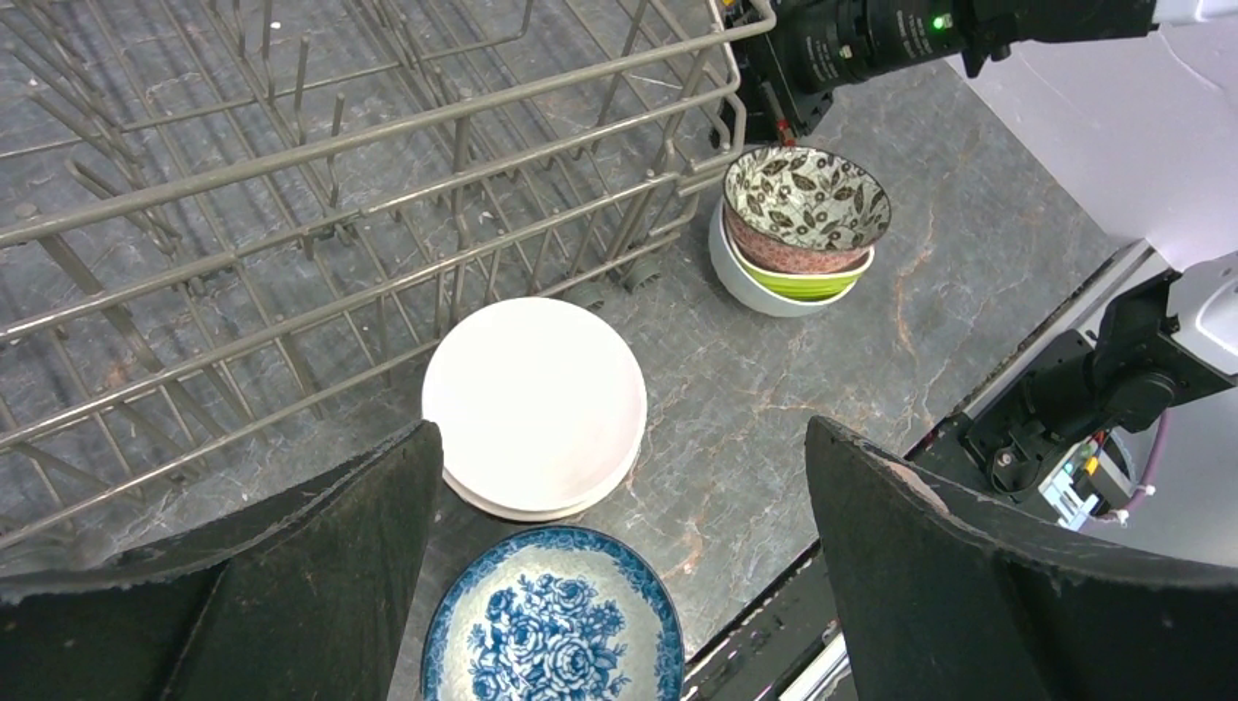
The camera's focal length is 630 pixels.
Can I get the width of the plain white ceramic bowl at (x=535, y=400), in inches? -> Close to 4 in.
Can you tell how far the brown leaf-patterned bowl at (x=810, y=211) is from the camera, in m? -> 0.47 m.
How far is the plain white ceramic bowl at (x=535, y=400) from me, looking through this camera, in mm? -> I'd say 315 mm.
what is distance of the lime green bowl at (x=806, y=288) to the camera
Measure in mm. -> Estimated at 434 mm.
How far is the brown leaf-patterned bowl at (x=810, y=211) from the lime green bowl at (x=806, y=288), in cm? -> Roughly 7 cm.
